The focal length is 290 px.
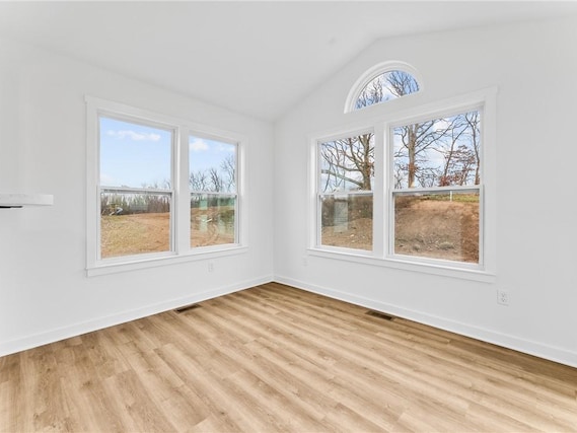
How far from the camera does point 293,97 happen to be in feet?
13.4

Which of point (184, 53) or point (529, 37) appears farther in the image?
point (184, 53)

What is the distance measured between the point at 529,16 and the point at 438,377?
294 centimetres

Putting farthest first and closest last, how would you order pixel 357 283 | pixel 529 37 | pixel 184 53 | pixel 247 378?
pixel 357 283, pixel 184 53, pixel 529 37, pixel 247 378

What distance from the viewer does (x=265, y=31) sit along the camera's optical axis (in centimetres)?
284

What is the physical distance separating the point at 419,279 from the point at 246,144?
289 centimetres

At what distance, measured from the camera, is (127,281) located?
9.93ft

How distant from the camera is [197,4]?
241 cm

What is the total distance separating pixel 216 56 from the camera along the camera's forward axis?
9.91 feet

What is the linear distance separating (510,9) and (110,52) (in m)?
3.47

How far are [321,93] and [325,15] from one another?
1.18 metres

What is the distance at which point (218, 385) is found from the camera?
1.96 m

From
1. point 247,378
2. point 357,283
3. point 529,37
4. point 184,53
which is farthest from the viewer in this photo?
point 357,283

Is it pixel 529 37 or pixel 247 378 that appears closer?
pixel 247 378

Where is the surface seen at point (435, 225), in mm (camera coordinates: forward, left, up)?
(3054, -1561, -96)

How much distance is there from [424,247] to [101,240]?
11.2 ft

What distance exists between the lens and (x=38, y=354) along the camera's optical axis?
7.57 ft

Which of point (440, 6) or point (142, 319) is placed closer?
point (440, 6)

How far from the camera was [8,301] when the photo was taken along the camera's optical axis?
233cm

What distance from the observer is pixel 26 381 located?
1.95 m

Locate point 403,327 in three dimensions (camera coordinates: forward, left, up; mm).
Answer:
(2918, -1163, -1122)

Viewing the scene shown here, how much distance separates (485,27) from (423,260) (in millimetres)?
2265

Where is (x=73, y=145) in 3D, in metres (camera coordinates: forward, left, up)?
(2.64, 2.01, 0.66)
